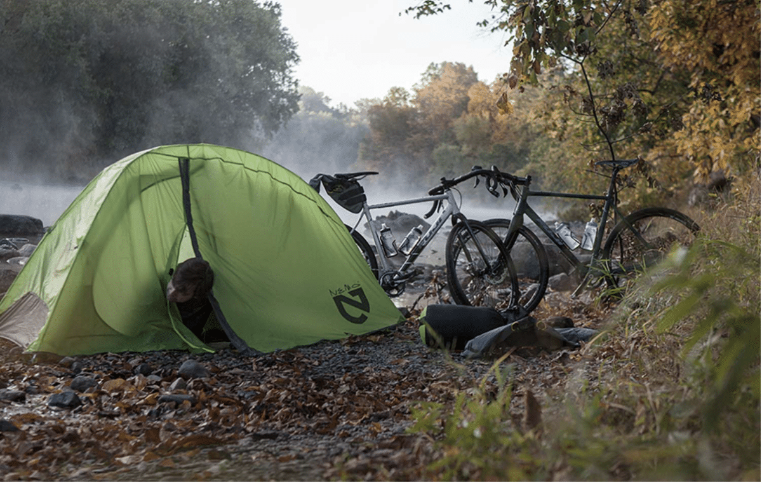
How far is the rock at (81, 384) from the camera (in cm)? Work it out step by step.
Opposite edges: (71, 389), (94, 377)
Actual size ≈ 13.4 cm
Size in pixels = √((94 - 71)² + (389 - 377)²) = 26 px
Focal length ≈ 690 px
Distance = focal length × actual size / size in pixels = 690 × 13.4 / 26 = 355.6 cm
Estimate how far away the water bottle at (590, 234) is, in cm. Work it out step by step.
Opposite edges: (593, 217), (586, 250)
Actual size ≈ 28.4 cm
Size in pixels = √((593 - 586)² + (250 - 217)²) = 34 px
Distance = focal length × actual size / size in pixels = 690 × 28.4 / 34 = 576.4 cm
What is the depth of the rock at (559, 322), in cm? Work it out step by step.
Opposite edges: (545, 322), (573, 322)
Actual size ≈ 19.4 cm
Size in pixels = 573 - 545 = 28 px
Distance = focal length × actual size / size in pixels = 690 × 19.4 / 28 = 478.1 cm
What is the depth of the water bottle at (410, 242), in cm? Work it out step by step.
Opposite edges: (421, 224), (401, 252)
Actual size ≈ 29.0 cm
Size in pixels = √((421 - 401)² + (252 - 224)²) = 34 px
Distance = focal length × actual size / size in pixels = 690 × 29.0 / 34 = 588.5 cm
